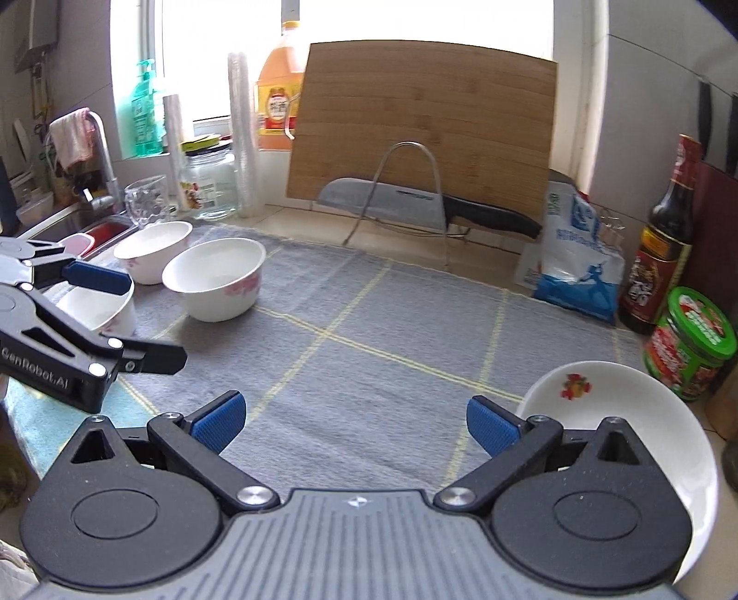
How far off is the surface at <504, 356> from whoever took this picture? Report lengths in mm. 296
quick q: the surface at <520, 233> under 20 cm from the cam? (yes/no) No.
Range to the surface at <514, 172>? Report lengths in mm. 363
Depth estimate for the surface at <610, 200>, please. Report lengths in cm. 35.5
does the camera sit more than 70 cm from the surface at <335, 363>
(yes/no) No.
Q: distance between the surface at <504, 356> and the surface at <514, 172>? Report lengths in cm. 23.0
